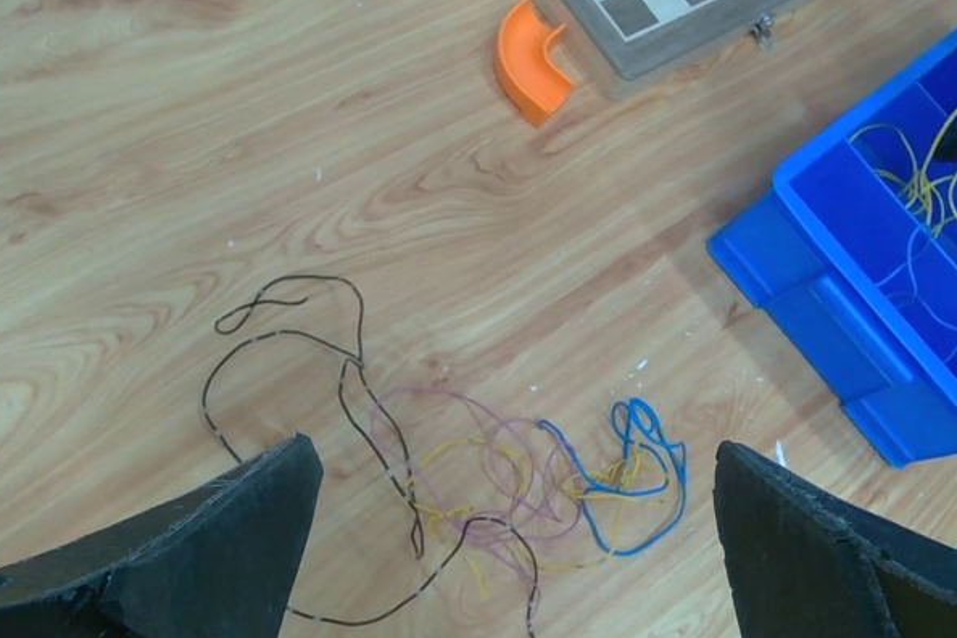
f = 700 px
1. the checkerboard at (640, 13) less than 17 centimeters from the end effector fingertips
No.
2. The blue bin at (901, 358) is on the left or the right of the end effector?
right
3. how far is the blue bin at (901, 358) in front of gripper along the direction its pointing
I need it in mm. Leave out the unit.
165
